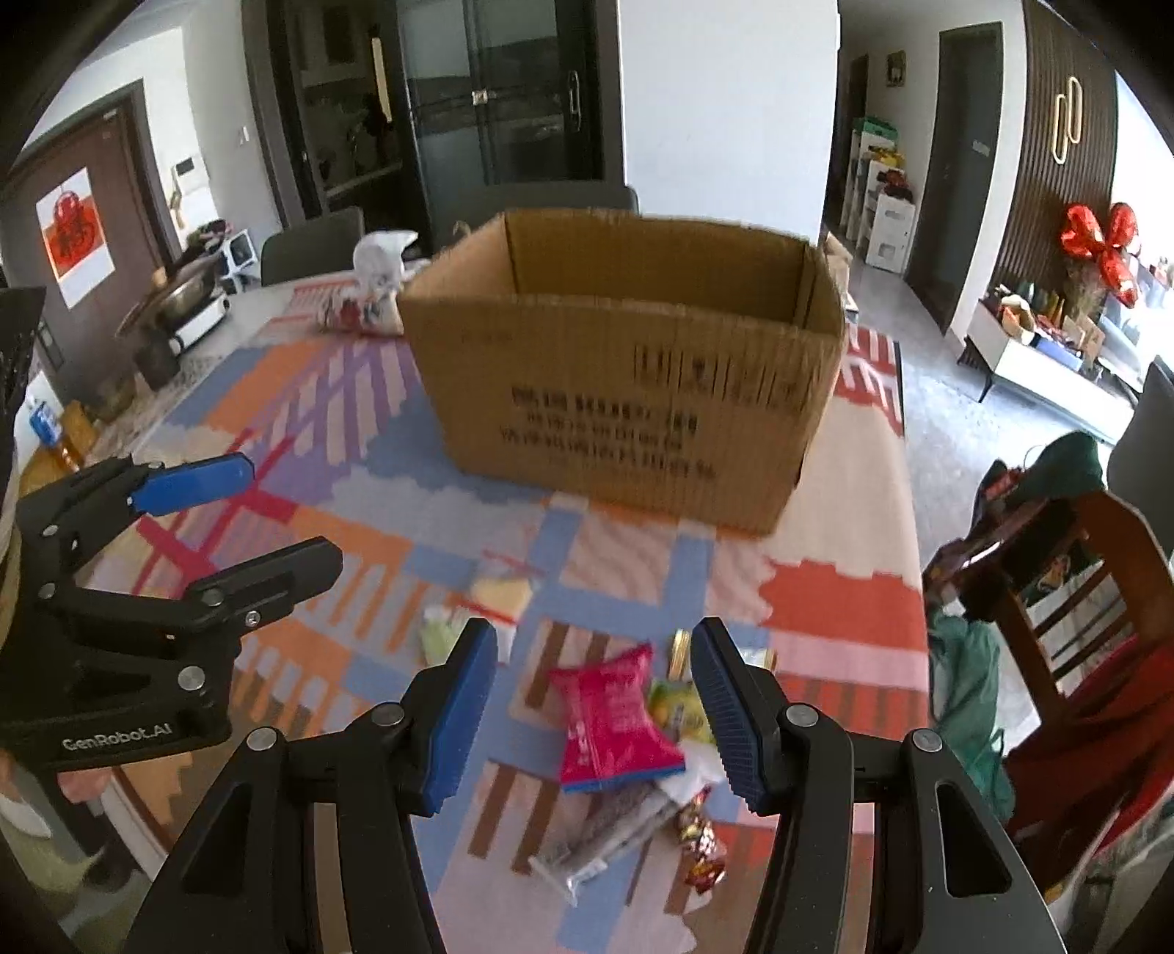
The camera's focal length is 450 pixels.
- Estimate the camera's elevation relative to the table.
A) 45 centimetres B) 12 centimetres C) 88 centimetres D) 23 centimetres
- D
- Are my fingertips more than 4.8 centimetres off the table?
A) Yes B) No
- A
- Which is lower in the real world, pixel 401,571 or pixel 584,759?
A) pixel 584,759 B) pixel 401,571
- B
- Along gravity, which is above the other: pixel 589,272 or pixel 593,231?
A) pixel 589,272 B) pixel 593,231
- B
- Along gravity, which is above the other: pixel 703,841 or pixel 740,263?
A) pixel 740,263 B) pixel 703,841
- A
